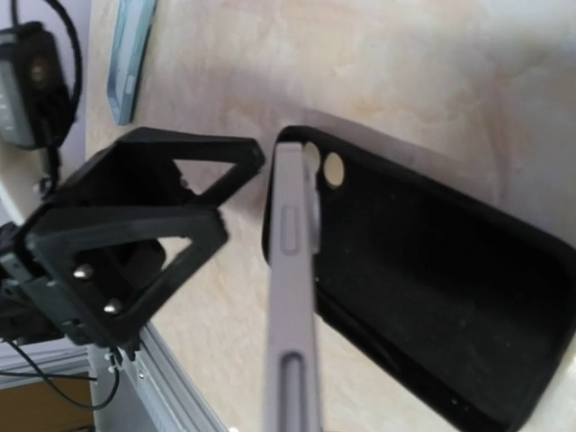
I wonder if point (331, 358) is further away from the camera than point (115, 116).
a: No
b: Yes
a
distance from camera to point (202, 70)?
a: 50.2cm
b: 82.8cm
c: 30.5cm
c
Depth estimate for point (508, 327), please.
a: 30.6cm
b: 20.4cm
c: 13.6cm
c
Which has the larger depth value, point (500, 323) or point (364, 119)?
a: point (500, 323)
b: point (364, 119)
b
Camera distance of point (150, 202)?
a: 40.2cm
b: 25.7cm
b
